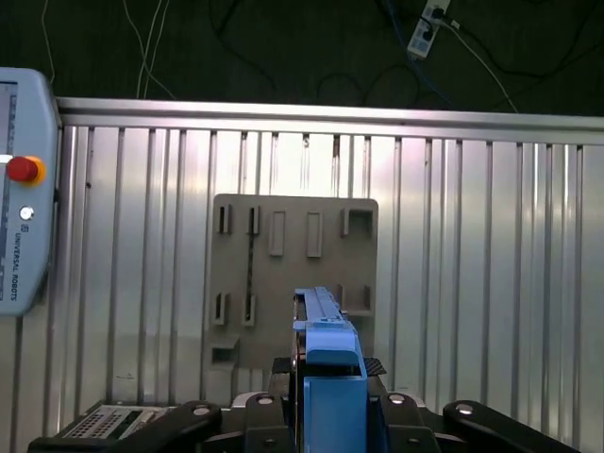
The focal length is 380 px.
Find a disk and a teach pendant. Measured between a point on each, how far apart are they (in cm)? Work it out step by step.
Disk: pixel (326, 344), depth ~ 12.9 cm
Teach pendant: pixel (24, 236), depth ~ 44.1 cm
Difference across the image ~ 33.9 cm
Depth difference = 44.1 - 12.9 = 31.2 cm
Distance = sqrt(difference across the image**2 + depth difference**2) = sqrt(33.9**2 + 31.2**2) = 46.1 cm
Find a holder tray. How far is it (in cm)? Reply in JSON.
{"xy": [293, 255], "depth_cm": 47.1}
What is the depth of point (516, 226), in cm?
48.3
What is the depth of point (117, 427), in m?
0.401
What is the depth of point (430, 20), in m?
1.312
